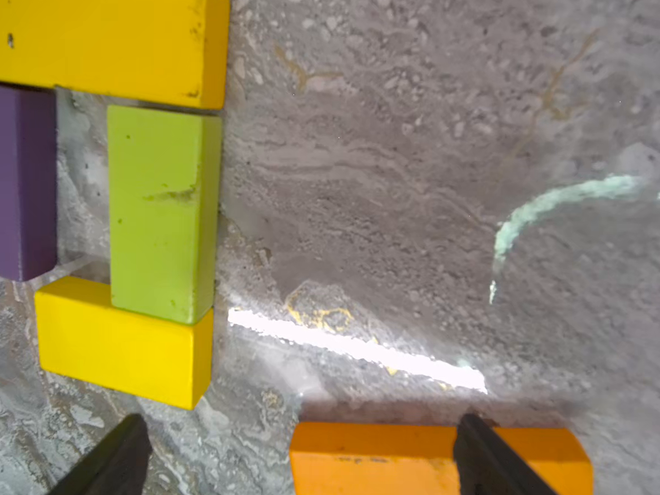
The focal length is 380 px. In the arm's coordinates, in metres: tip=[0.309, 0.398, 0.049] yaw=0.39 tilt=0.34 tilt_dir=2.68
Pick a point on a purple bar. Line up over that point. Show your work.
Purple bar: pixel (1, 117)
Going straight down, the gripper lands at: (321, 361)
Error right in the image ~ -0.098 m
Error up in the image ~ 0.075 m
Image right, in the arm's axes = (cos(yaw), sin(yaw)) = (cos(0.39), sin(0.39)) = (0.925, 0.380)
Image up, in the arm's axes = (-sin(yaw), cos(yaw)) = (-0.380, 0.925)
Move = error right * image right + error up * image up = -0.098 * (0.925, 0.380) + 0.075 * (-0.380, 0.925) = (-0.119, 0.032) m
Goal = tip + move = (0.309, 0.398) + (-0.119, 0.032) = (0.190, 0.430) m
Length of the move = sqrt((-0.119)**2 + 0.032**2) = 0.123 m
Lined up before moving (within 0.02 m)? 0.123 >= 0.02, so no
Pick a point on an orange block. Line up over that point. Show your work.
Orange block: pixel (376, 476)
Going straight down, the gripper lands at: (321, 361)
Error right in the image ~ 0.020 m
Error up in the image ~ -0.028 m
Image right, in the arm's axes = (cos(yaw), sin(yaw)) = (cos(0.39), sin(0.39)) = (0.925, 0.380)
Image up, in the arm's axes = (-sin(yaw), cos(yaw)) = (-0.380, 0.925)
Move = error right * image right + error up * image up = 0.020 * (0.925, 0.380) + (-0.028) * (-0.380, 0.925) = (0.029, -0.018) m
Goal = tip + move = (0.309, 0.398) + (0.029, -0.018) = (0.338, 0.380) m
Length of the move = sqrt(0.029**2 + (-0.018)**2) = 0.034 m
Lined up before moving (within 0.02 m)? 0.034 >= 0.02, so no
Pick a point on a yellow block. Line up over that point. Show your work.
Yellow block: pixel (113, 34)
Going straight down, the gripper lands at: (321, 361)
Error right in the image ~ -0.056 m
Error up in the image ~ 0.095 m
Image right, in the arm's axes = (cos(yaw), sin(yaw)) = (cos(0.39), sin(0.39)) = (0.925, 0.380)
Image up, in the arm's axes = (-sin(yaw), cos(yaw)) = (-0.380, 0.925)
Move = error right * image right + error up * image up = -0.056 * (0.925, 0.380) + 0.095 * (-0.380, 0.925) = (-0.088, 0.067) m
Goal = tip + move = (0.309, 0.398) + (-0.088, 0.067) = (0.221, 0.465) m
Length of the move = sqrt((-0.088)**2 + 0.067**2) = 0.111 m
Lined up before moving (within 0.02 m)? 0.111 >= 0.02, so no
